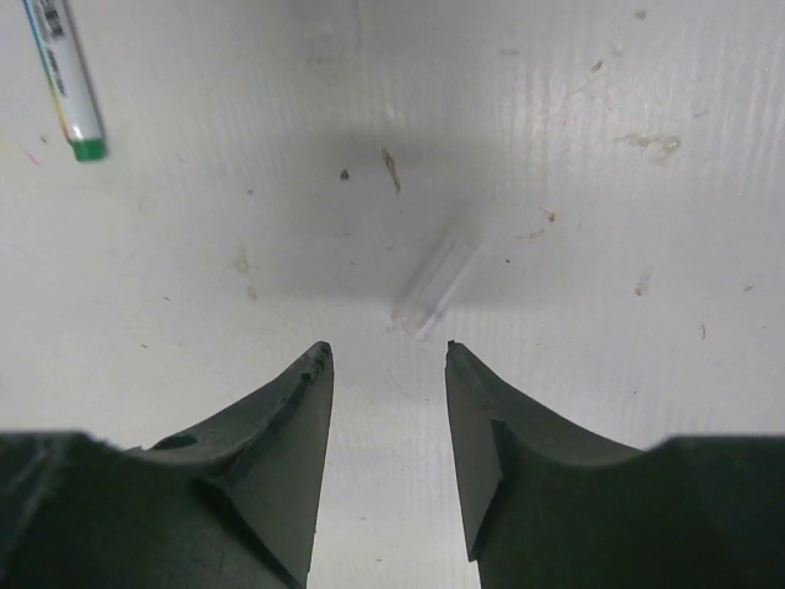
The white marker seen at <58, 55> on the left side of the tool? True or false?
true

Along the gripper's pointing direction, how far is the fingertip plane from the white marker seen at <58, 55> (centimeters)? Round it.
7 centimeters

